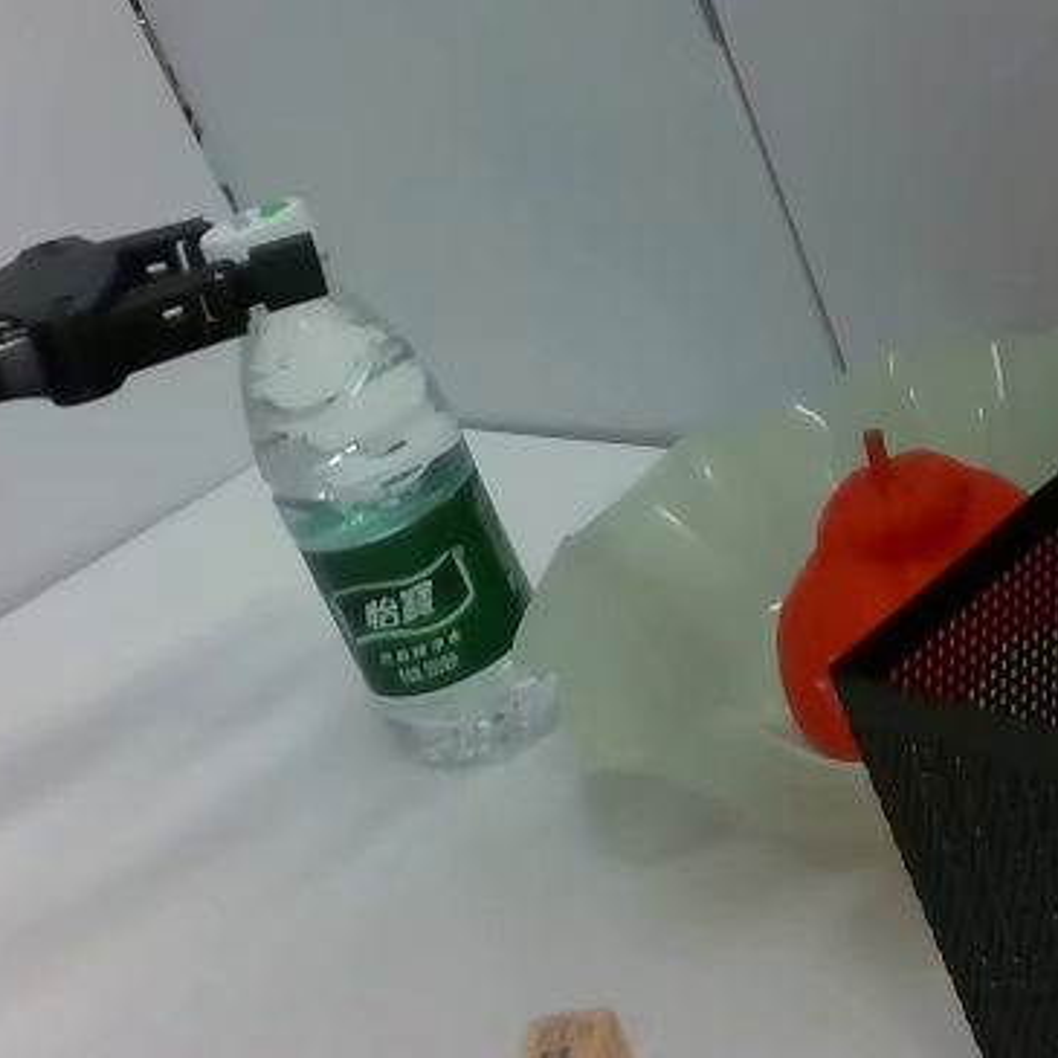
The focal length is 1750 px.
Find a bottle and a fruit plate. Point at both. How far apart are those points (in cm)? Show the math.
Bottle: at (360, 447), depth: about 51.3 cm
Fruit plate: at (662, 595), depth: about 53.0 cm
Offset in the image plane: about 9.9 cm
Depth offset = 53.0 - 51.3 = 1.7 cm
Straight-line distance = sqrt(offset in the image plane^2 + depth offset^2) = sqrt(9.9^2 + 1.7^2) = 10.0 cm
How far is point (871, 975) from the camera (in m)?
0.398
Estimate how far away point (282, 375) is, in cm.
51.3
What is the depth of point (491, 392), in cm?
83.4
